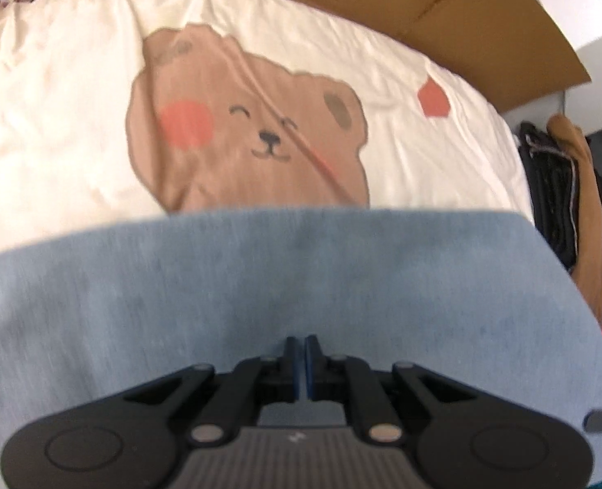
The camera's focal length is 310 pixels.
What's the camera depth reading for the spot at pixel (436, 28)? roughly 282mm
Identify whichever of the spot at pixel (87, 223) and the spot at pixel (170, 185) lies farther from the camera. the spot at pixel (170, 185)
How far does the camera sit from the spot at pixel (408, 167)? roughly 266mm
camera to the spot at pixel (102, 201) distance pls roughly 143mm
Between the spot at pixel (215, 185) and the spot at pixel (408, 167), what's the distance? roughly 181mm
